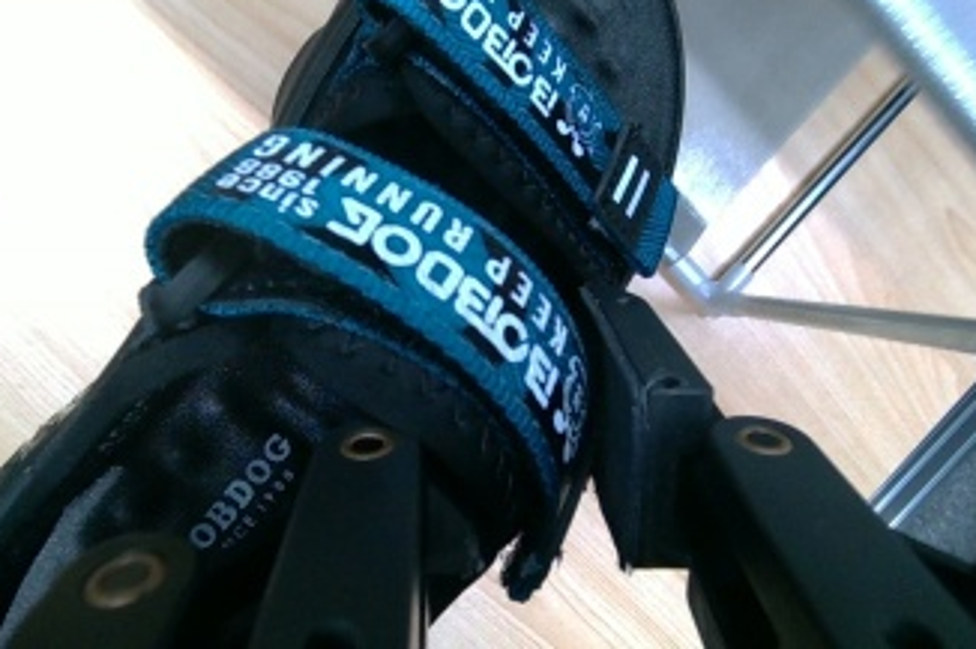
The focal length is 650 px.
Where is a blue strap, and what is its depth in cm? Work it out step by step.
Location: (300, 192)
Edges: (201, 179), (584, 396)
Size in the image = √((584 - 201)² + (396 - 179)²) = 440 px
Real size ≈ 5.3 cm
Distance = focal length × real size / size in the image = 650 × 5.3 / 440 = 7.8 cm
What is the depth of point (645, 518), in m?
0.076
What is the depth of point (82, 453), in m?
0.074
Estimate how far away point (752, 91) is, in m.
0.315
